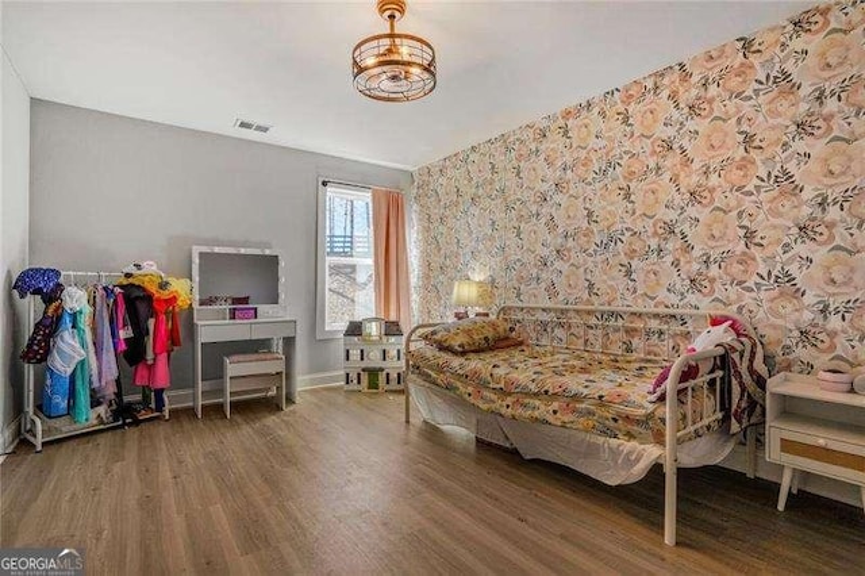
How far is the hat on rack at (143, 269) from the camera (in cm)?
335.9
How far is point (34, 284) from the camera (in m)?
2.72
